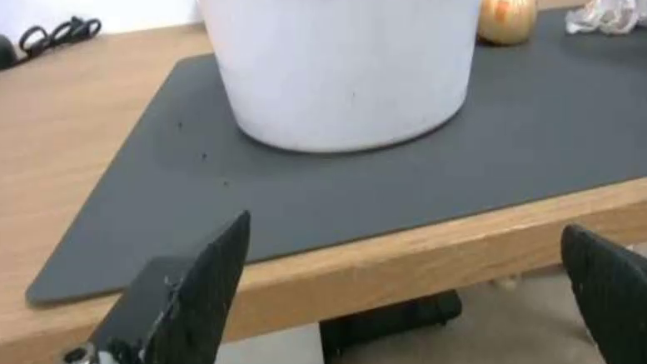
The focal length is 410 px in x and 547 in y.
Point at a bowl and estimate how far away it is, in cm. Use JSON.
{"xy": [340, 37], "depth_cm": 24.0}
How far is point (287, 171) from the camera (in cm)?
27.5
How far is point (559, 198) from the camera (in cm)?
23.1
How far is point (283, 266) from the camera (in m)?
0.207
